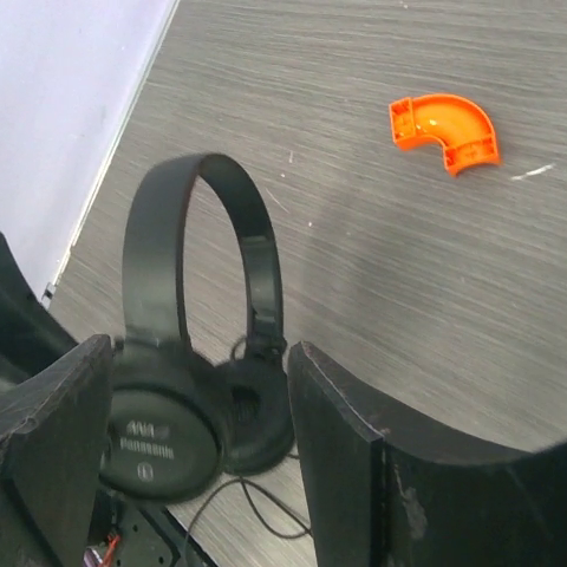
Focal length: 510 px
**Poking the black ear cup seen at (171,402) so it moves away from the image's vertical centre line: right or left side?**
right

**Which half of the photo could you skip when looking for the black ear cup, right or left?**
right

